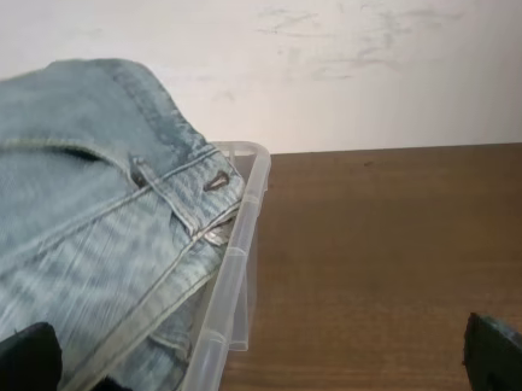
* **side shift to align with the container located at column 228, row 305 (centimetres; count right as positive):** -0.7
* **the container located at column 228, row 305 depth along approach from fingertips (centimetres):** 5.7
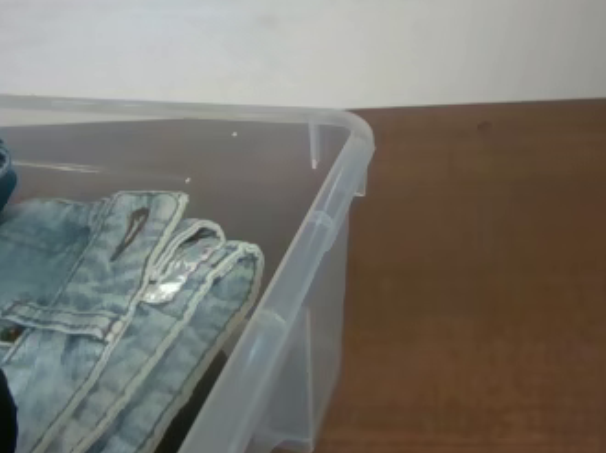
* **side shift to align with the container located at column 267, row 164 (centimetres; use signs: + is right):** -1.8
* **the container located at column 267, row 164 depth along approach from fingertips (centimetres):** 24.1
